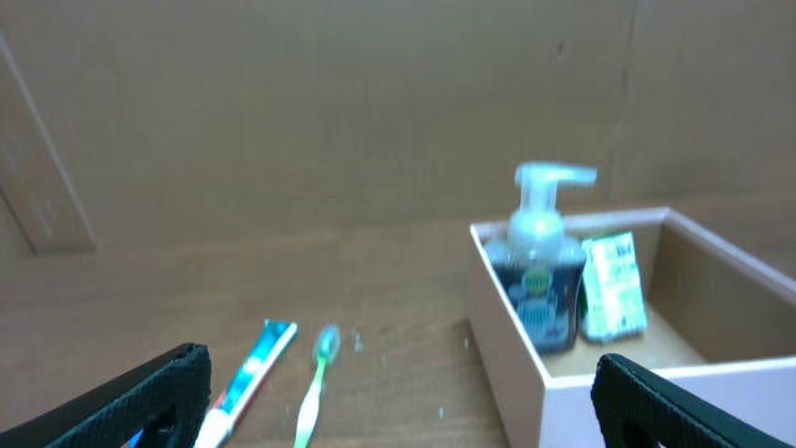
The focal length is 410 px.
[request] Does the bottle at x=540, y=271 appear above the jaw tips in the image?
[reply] yes
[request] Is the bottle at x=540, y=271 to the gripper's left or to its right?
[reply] right
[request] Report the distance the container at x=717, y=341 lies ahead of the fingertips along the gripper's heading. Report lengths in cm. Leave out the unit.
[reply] 18
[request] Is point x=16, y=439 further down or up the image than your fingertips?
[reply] down
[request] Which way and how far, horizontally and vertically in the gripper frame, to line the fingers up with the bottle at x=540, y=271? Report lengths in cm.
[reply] right by 11, down by 10
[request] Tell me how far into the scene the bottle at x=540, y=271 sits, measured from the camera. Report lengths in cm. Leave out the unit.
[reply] 32
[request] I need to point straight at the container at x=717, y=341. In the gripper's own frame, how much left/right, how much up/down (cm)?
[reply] right by 25, down by 15
